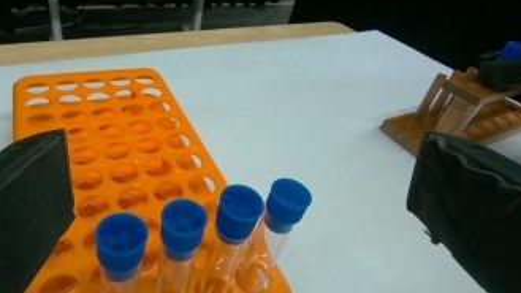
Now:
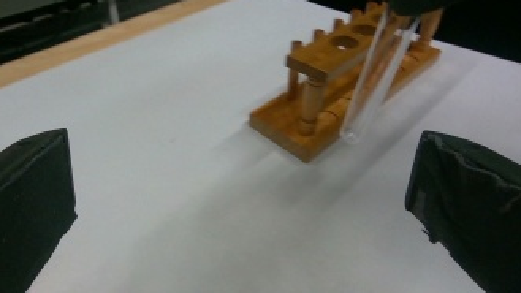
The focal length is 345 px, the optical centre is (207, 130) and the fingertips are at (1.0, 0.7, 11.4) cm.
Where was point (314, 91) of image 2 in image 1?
[456, 112]
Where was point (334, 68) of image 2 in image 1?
[486, 97]
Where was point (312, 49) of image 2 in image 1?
[466, 80]
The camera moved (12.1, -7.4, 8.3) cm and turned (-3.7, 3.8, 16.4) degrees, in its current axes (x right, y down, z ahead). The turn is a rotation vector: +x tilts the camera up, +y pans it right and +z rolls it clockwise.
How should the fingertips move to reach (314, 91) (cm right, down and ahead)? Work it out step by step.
Match in image 1: (456, 112)
Lens distortion: small
Corrected for the turn = (456, 112) rotated by (3.7, -3.8, -16.4) degrees = (408, 27)
Shift in x = 408 - 314 = 94 px
Pixels from centre = 408 - 207 = 201 px
Depth = (focal length × move right - pixels from centre × move ahead) / shift = (345 × 12.1 - 201 × 8.3) / 94 = (4174.5 - 1668.3) / 94 = 2506.2 / 94 = 26.7 cm
Right of the camera = (x - centre x) × depth / focal length = (314 - 207) × 26.7 / 345 = 8.3 cm
Down from the camera = (y - centre y) × depth / focal length = (91 - 130) × 26.7 / 345 = -3.0 cm
Offset = (right, down, depth) - fingertips = (8.3, -3.0, 26.7) - (1.0, 0.7, 11.4) = (7.3, -3.7, 15.3) cm
Would the fingertips close on that exact spot? no
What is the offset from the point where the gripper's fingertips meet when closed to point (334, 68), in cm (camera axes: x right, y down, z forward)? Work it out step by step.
Match in image 1: (486, 97)
Lens distortion: small
Corrected for the turn = (486, 97) rotated by (3.7, -3.8, -16.4) degrees = (431, 5)
Shift in x = 431 - 334 = 97 px
Pixels from centre = 431 - 207 = 224 px
Depth = (focal length × move right - pixels from centre × move ahead) / shift = (345 × 12.1 - 224 × 8.3) / 97 = (4174.5 - 1859.2) / 97 = 2315.3 / 97 = 23.9 cm
Right of the camera = (x - centre x) × depth / focal length = (334 - 207) × 23.9 / 345 = 8.8 cm
Down from the camera = (y - centre y) × depth / focal length = (68 - 130) × 23.9 / 345 = -4.3 cm
Offset = (right, down, depth) - fingertips = (8.8, -4.3, 23.9) - (1.0, 0.7, 11.4) = (7.8, -5.0, 12.5) cm
Would the fingertips close on that exact spot? no
